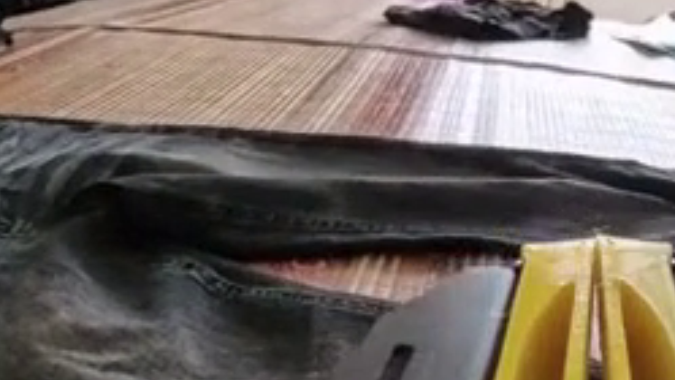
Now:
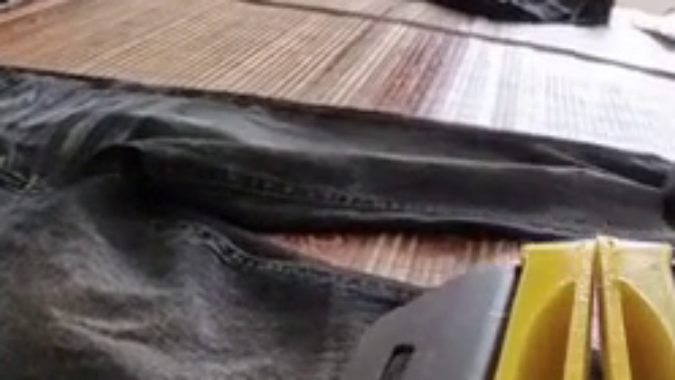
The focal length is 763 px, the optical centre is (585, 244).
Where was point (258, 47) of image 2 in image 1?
[238, 81]
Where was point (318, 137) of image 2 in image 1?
[299, 164]
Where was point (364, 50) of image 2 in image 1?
[343, 77]
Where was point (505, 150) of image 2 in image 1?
[485, 166]
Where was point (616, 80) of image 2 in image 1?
[597, 90]
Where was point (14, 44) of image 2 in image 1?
out of view
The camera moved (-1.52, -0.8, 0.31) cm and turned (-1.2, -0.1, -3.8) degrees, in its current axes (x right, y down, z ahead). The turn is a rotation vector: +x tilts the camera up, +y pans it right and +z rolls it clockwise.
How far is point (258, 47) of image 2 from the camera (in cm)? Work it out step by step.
Match in image 1: (238, 81)
Lens distortion: too large to triangulate
Depth by eye: about 107.7 cm
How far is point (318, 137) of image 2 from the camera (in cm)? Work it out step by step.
Match in image 1: (299, 164)
Lens distortion: too large to triangulate
Depth by eye: about 75.9 cm
